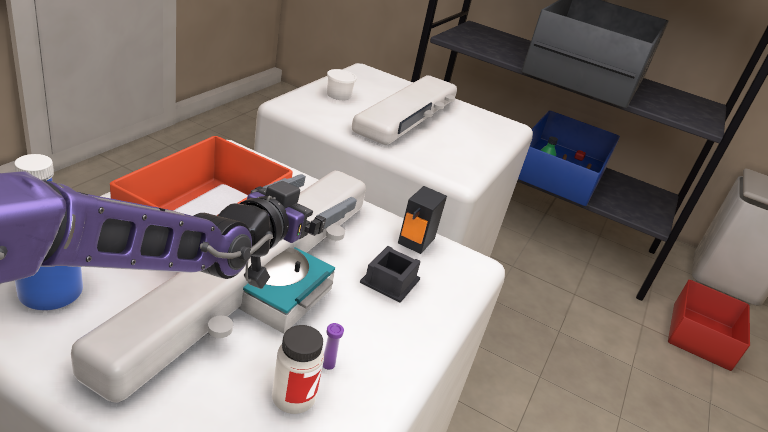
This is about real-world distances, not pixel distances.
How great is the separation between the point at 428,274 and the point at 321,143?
2.039 feet

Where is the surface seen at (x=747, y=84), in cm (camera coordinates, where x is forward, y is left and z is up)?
(308.7, -182.9, 66.2)

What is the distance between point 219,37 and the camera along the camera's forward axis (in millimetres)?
3746

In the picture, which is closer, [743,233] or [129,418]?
[129,418]

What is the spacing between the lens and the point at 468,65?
3.73 m

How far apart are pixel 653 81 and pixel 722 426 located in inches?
63.61

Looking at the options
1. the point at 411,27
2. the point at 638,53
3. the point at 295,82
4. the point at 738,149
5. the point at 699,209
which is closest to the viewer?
the point at 638,53

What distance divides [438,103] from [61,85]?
6.085ft

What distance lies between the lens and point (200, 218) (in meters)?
0.64

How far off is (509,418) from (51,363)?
1.68 m

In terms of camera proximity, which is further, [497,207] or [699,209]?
[699,209]

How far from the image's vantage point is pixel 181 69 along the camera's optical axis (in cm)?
356.5

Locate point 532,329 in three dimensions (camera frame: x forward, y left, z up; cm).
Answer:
(265.6, -64.3, -49.1)

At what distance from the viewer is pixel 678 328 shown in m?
2.70

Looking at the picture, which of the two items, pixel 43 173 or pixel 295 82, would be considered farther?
pixel 295 82

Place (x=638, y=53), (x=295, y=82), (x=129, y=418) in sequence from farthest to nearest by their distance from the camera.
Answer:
1. (x=295, y=82)
2. (x=638, y=53)
3. (x=129, y=418)

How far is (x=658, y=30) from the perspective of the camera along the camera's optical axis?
9.729 feet

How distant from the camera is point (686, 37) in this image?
3.13 metres

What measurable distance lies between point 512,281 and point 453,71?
1496 mm

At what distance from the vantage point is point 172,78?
3.41 meters

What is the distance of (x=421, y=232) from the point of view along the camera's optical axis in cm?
133.1

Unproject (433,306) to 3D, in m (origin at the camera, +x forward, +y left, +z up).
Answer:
(1.225, -0.099, -0.181)

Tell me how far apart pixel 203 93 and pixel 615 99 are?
241.9 cm
